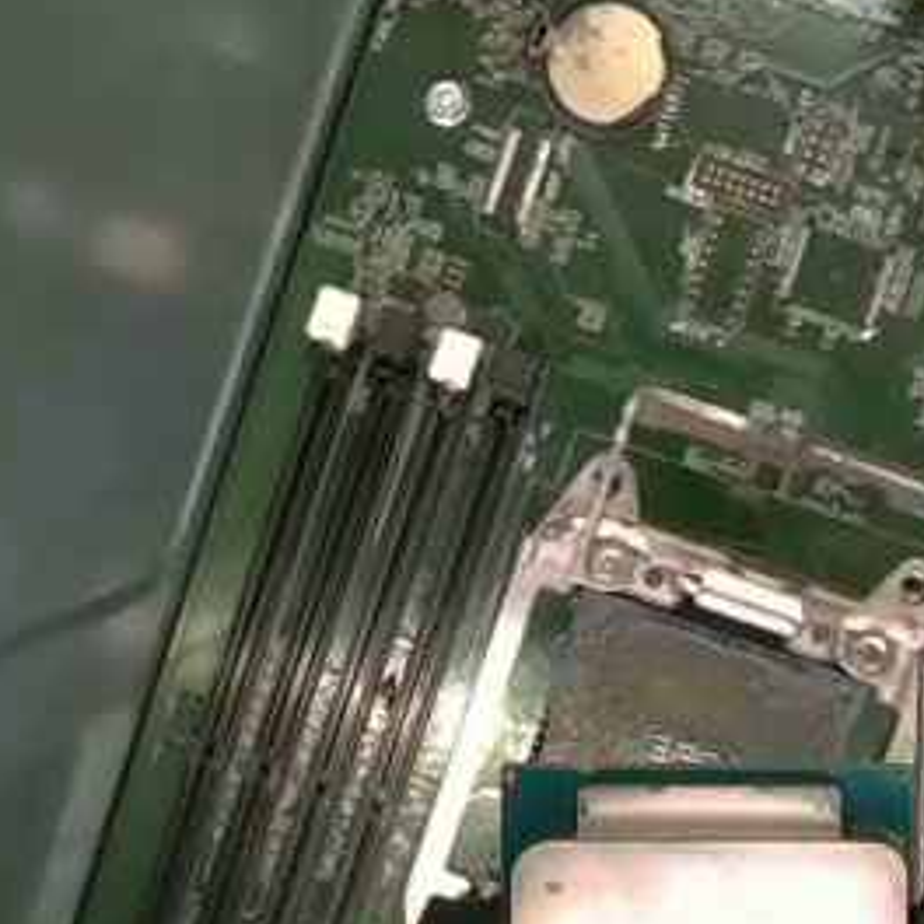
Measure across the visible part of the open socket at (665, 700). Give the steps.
Actual span ≈ 5.9 cm
Edges: (549, 672), (879, 754)
Span in the image = √((879 - 549)² + (754 - 672)²) = 340 px
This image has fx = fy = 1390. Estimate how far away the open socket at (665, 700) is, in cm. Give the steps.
Distance from the camera = focal length · actual span / span in the image = 1390 · 5.9 / 340 = 24.1 cm
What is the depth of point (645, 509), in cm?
24.1
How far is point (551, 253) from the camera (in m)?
0.24
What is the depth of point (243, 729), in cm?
24.2
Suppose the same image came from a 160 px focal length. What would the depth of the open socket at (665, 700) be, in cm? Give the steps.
Distance from the camera = focal length · actual span / span in the image = 160 · 5.9 / 340 = 2.8 cm
